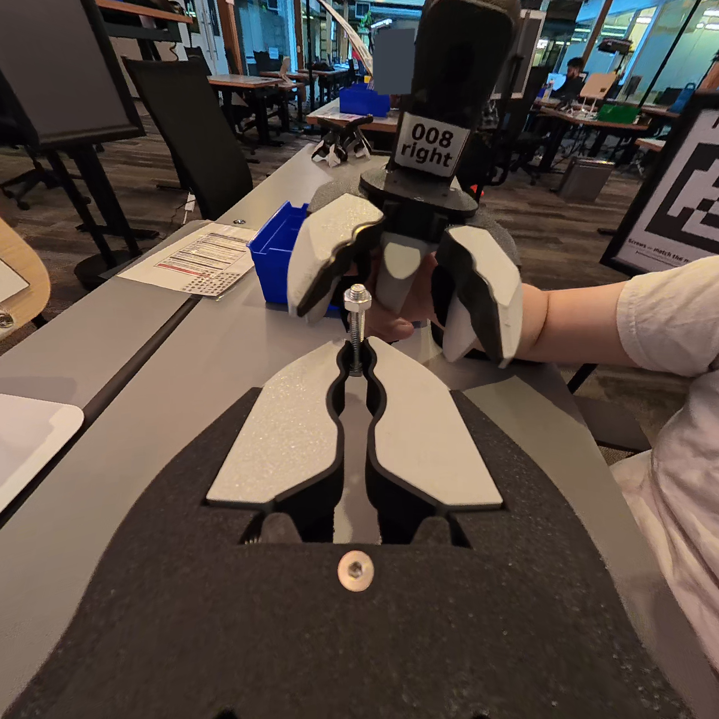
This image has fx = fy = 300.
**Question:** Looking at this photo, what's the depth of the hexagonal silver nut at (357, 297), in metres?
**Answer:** The depth is 0.110m.

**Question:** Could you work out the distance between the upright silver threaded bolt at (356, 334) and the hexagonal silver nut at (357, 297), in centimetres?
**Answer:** Close to 1.7cm.

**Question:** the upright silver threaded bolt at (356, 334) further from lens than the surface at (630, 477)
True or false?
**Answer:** false

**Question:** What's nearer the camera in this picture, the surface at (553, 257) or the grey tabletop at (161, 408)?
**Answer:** The closer one is the grey tabletop at (161, 408).

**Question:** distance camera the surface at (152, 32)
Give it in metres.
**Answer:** The surface at (152, 32) sits about 1.913m away.

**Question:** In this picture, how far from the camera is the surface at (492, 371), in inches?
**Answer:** It's roughly 17.2in from the lens.

